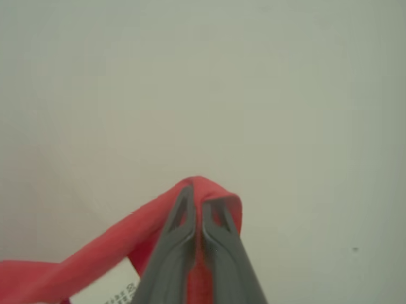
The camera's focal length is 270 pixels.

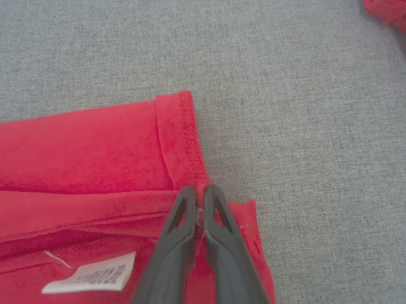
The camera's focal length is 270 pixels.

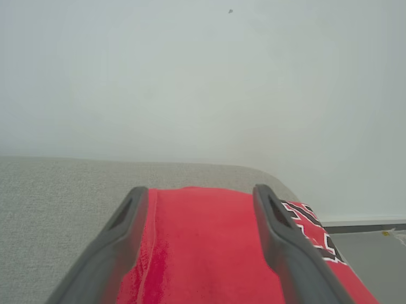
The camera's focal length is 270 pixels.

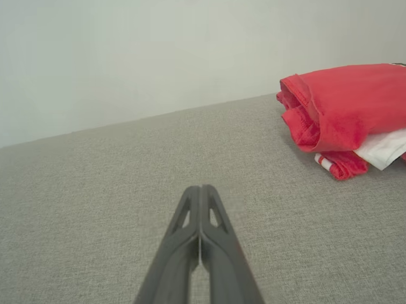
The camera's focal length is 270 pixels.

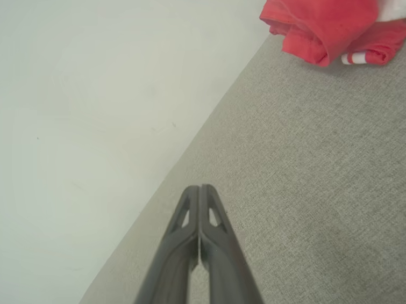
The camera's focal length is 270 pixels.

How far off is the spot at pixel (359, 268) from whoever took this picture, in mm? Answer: about 142 mm
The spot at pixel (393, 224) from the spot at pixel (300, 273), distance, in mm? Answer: about 65 mm
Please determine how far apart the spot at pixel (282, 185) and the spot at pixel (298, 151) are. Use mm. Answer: about 33 mm
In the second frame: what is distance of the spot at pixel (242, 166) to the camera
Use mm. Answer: about 145 mm
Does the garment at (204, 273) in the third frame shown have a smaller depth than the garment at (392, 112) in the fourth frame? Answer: yes
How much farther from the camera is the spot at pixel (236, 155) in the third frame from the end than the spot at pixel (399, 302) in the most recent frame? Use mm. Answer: 459 mm
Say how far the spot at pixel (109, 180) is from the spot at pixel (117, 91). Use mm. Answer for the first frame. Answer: about 111 mm
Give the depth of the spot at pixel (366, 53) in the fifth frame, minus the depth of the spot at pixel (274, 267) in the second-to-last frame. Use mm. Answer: 29 mm
